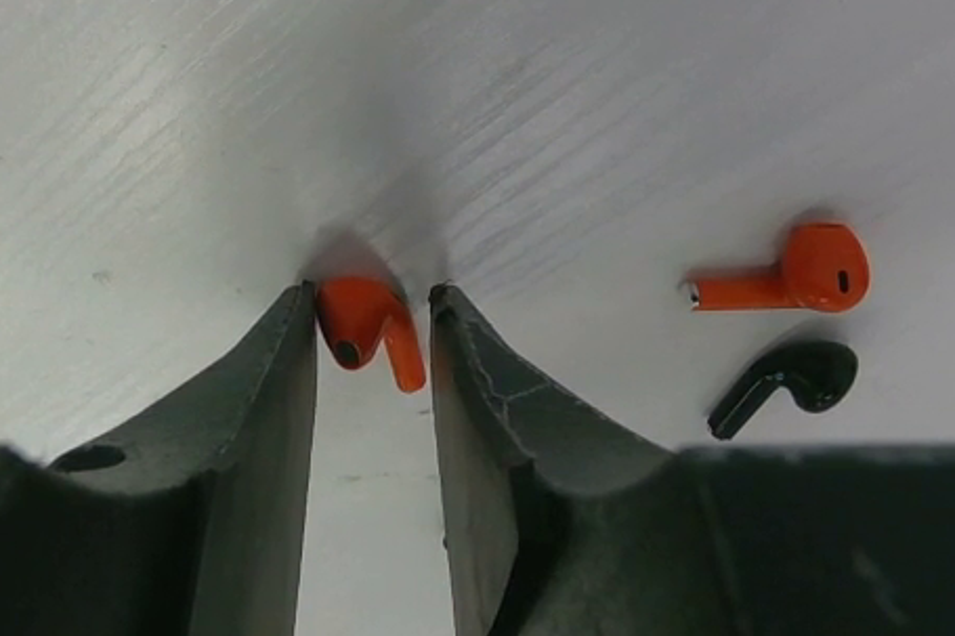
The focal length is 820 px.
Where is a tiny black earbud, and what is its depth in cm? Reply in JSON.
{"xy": [819, 368], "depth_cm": 16.1}
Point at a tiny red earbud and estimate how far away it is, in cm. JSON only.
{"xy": [364, 311], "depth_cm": 14.4}
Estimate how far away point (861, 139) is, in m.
0.14
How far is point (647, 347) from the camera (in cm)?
16.5
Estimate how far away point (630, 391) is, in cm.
17.1
